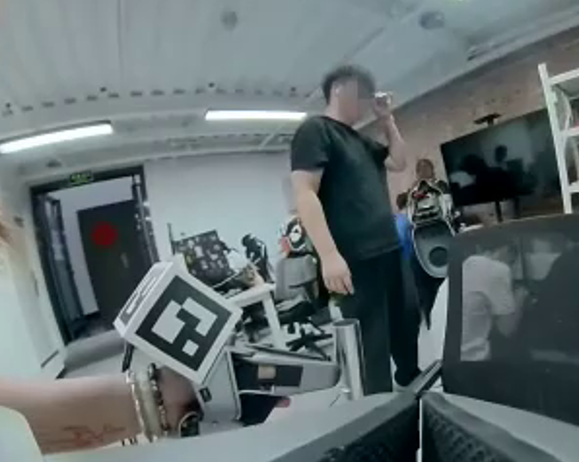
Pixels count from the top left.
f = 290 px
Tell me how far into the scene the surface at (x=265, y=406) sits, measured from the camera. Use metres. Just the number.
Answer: 0.276
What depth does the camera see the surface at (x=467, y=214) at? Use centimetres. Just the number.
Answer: 289.1
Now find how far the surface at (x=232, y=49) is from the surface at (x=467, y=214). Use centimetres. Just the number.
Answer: 304.6
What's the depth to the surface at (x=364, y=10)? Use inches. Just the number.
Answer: 82.6
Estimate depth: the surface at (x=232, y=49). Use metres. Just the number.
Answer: 2.888
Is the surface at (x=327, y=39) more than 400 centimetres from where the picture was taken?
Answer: Nope.
